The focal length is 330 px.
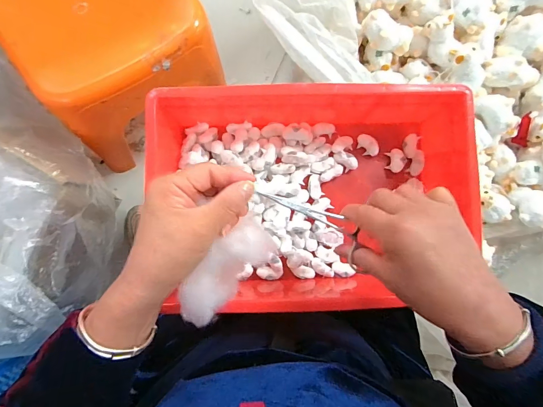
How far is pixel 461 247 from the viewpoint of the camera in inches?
10.01

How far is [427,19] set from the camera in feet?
2.524

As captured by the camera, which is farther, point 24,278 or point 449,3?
point 449,3

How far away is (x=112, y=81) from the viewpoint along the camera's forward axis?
1.806 ft

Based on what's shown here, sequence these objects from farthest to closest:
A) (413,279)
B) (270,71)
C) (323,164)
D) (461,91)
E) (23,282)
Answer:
1. (270,71)
2. (23,282)
3. (323,164)
4. (461,91)
5. (413,279)

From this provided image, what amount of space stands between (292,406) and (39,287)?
0.445 m

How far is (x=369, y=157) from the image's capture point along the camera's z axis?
17.60 inches

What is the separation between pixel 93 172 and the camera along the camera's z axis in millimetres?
643

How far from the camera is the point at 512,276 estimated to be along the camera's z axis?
0.797 metres

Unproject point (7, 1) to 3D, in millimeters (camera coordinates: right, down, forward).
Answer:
(-444, -339, 547)

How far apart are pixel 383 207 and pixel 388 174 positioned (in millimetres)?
183

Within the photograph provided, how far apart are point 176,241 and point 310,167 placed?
243 millimetres

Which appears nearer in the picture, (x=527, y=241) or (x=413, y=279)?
(x=413, y=279)

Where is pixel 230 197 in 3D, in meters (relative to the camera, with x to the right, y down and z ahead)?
(-0.035, -0.005, 0.271)

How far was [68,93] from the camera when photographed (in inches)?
21.48

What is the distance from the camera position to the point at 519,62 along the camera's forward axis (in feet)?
2.422

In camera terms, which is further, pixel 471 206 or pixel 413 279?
pixel 471 206

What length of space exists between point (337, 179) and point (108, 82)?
41.8 centimetres

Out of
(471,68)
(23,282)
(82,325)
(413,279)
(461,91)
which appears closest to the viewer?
(413,279)

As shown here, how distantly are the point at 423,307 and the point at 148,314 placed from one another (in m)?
0.231

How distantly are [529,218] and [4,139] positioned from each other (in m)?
1.075

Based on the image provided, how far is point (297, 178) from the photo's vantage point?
1.419 ft

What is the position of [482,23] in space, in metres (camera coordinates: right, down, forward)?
(0.463, -0.396, 0.714)
